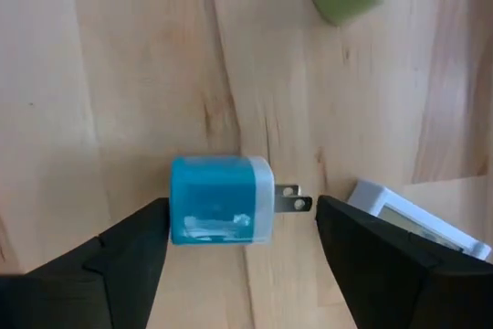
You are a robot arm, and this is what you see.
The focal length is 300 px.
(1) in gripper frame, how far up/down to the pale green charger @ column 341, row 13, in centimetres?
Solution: up: 6.9
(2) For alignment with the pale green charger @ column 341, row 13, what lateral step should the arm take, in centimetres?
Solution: right: 3.7
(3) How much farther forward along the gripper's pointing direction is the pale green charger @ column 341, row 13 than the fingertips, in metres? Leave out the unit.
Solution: 0.034
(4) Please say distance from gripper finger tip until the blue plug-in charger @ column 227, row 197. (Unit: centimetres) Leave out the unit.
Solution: 1.4
